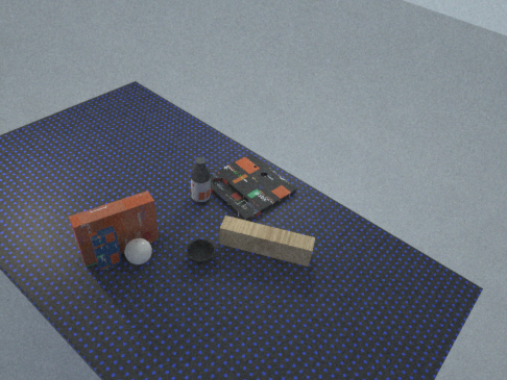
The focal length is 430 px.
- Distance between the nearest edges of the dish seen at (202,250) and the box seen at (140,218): 9.2 cm
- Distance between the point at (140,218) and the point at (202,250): 18.7 cm
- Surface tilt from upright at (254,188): 90°
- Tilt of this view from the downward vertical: 47°
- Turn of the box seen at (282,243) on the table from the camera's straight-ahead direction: 79°
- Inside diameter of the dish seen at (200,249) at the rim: 6.7 cm
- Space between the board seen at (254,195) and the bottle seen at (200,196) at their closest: 1.4 cm
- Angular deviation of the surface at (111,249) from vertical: 0°
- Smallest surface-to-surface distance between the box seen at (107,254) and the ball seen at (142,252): 1.0 cm
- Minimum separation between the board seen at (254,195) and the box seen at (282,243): 5.0 cm
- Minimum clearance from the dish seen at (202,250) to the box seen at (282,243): 2.9 cm
